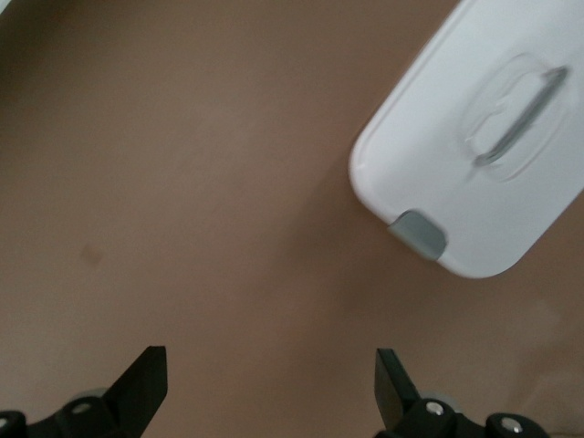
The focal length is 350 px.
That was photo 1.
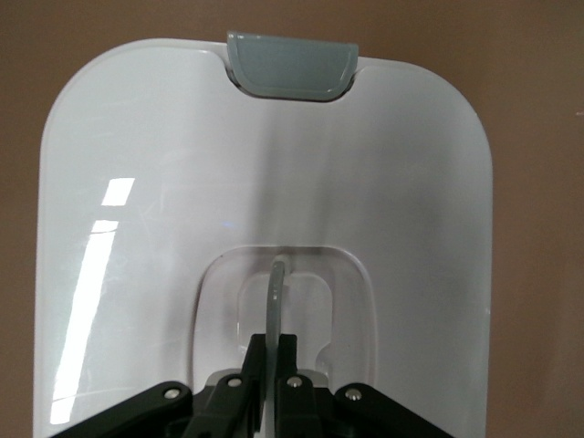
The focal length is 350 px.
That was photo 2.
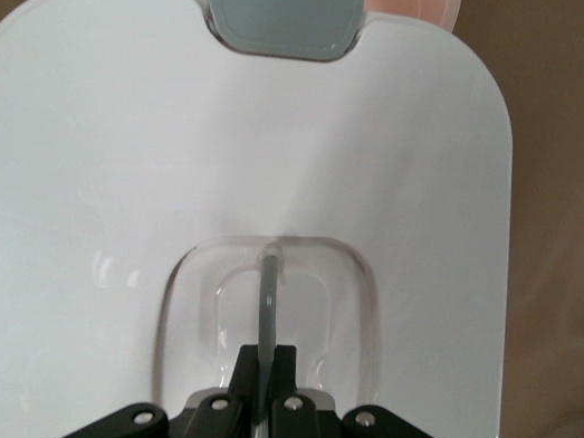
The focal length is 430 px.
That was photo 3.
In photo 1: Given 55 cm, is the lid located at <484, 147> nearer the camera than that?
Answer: Yes.
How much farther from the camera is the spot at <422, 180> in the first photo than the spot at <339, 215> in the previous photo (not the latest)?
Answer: 18.5 cm.
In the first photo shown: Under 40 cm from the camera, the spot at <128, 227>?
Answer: No.
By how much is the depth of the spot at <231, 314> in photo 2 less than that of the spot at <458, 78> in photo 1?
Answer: 16.9 cm.
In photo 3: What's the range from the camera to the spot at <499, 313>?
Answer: Approximately 20.0 cm.
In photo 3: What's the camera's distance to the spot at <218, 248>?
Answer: Approximately 18.5 cm.
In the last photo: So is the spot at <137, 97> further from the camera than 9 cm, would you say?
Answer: Yes.
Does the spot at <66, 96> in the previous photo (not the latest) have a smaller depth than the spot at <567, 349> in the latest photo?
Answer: Yes.
